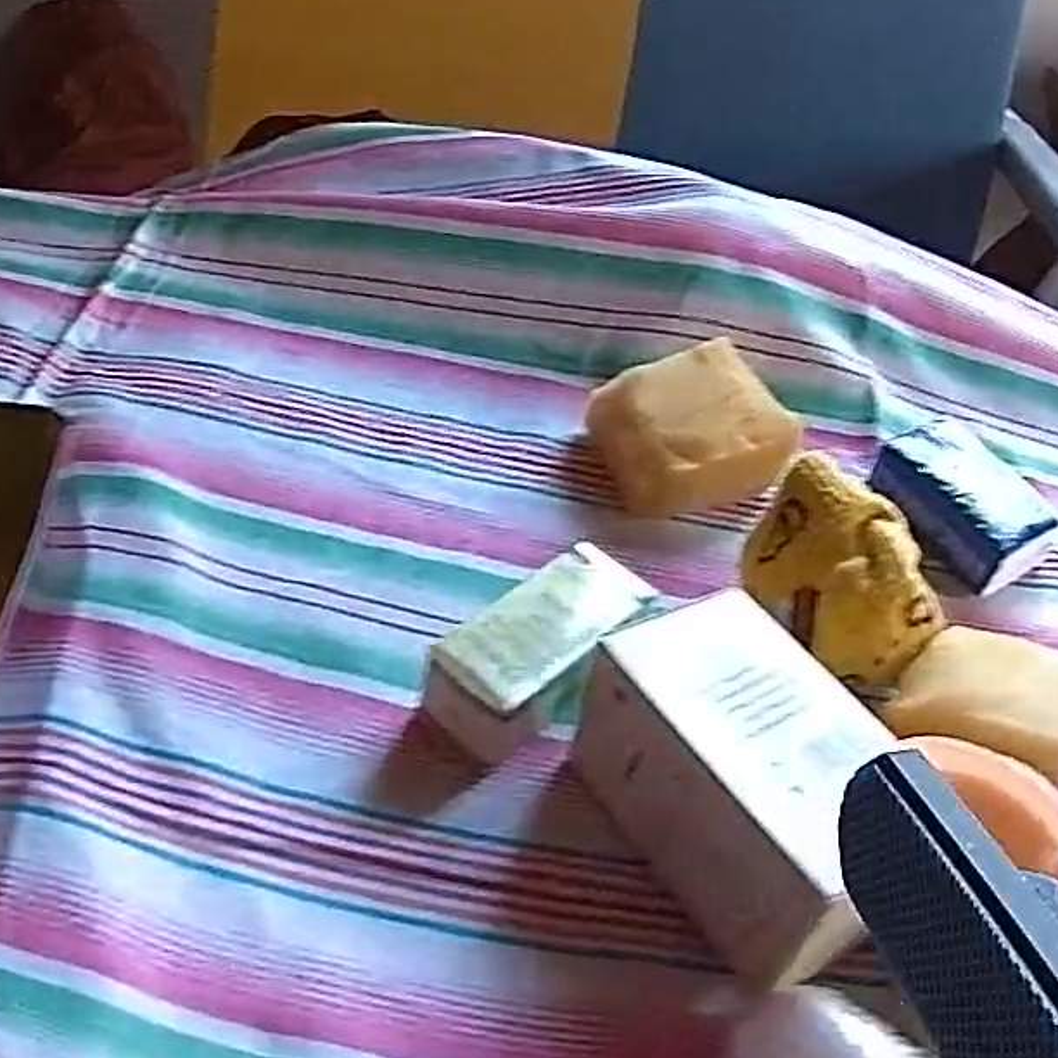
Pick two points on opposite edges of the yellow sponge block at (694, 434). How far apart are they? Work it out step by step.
Actual size ≈ 6.2 cm
Opposite edges: (664, 356), (724, 509)
Apparent size = √((724 - 664)² + (509 - 356)²) = 164 px
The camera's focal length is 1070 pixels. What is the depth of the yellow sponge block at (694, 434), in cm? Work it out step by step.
Distance = focal length · actual size / apparent size = 1070 · 6.2 / 164 = 40.5 cm
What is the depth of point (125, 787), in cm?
26.9
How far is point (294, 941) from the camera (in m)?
0.241
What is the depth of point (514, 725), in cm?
28.1
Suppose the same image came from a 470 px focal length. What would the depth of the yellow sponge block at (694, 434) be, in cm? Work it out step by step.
Distance = focal length · actual size / apparent size = 470 · 6.2 / 164 = 17.8 cm
